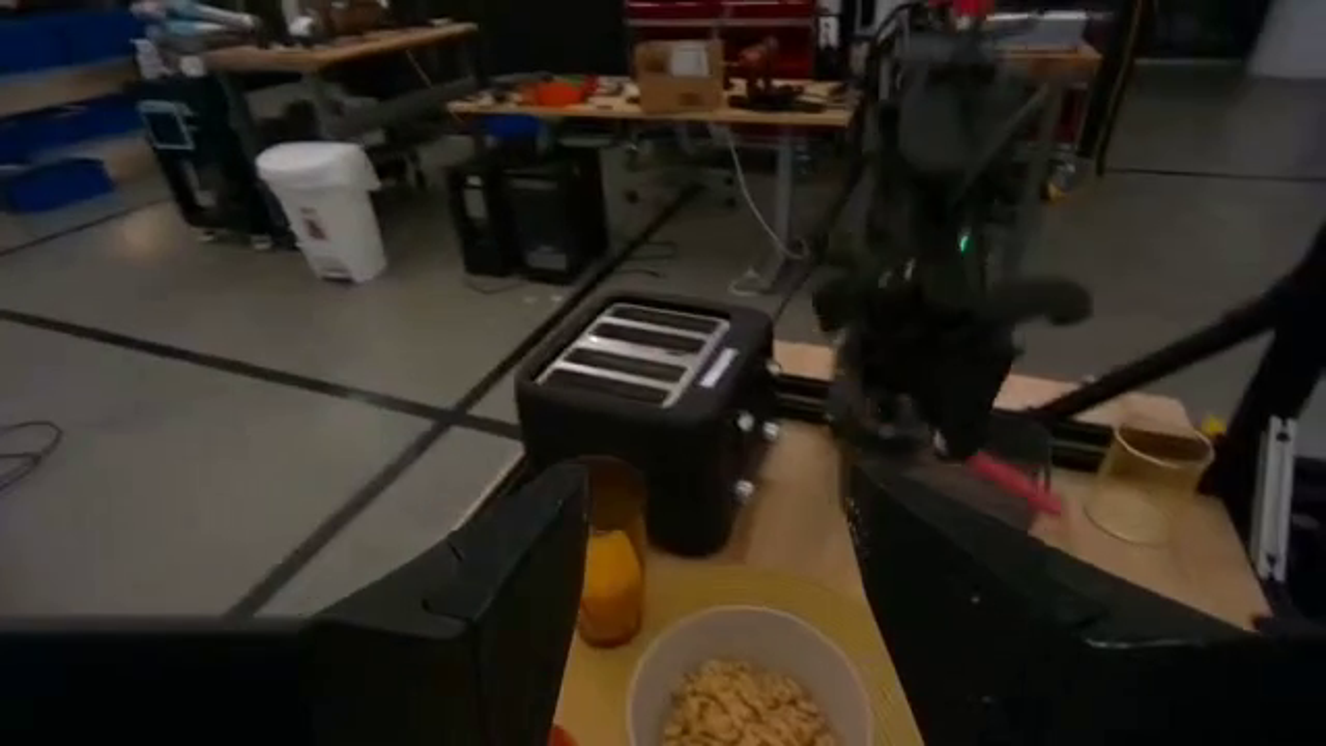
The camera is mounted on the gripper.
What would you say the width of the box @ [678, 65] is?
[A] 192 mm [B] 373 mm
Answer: B
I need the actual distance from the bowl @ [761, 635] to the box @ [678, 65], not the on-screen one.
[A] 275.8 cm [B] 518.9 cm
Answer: A
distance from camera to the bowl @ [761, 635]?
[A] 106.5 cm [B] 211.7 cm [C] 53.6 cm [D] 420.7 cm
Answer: C
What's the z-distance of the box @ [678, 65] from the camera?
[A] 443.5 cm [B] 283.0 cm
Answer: B
